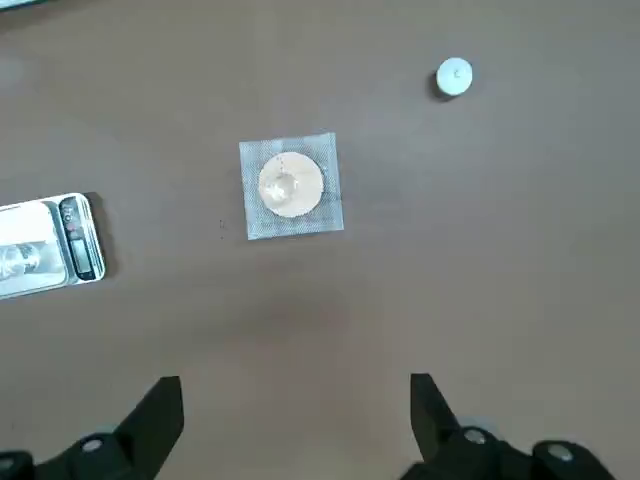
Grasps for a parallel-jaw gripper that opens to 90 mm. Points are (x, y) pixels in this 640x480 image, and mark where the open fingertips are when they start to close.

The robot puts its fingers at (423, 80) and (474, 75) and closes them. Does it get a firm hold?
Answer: Yes

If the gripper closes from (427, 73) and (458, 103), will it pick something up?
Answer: Yes

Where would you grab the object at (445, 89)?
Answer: [[432, 65], [465, 98]]

